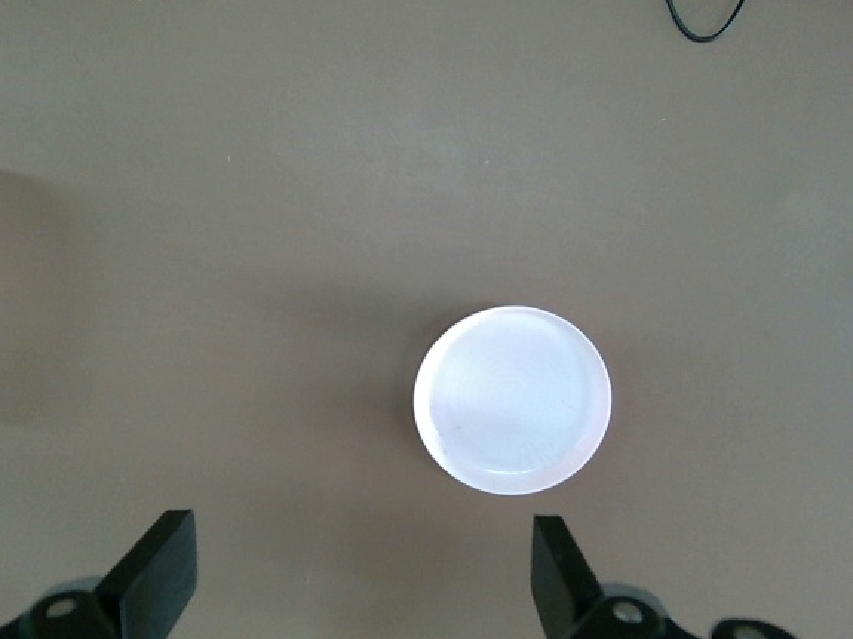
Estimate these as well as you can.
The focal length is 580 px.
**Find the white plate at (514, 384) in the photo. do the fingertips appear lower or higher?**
Lower.

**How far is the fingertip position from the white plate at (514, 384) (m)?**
0.405 m.

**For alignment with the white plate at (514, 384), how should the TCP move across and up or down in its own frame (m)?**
Right 0.117 m; down 0.048 m.

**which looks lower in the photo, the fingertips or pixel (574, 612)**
Pixel (574, 612).

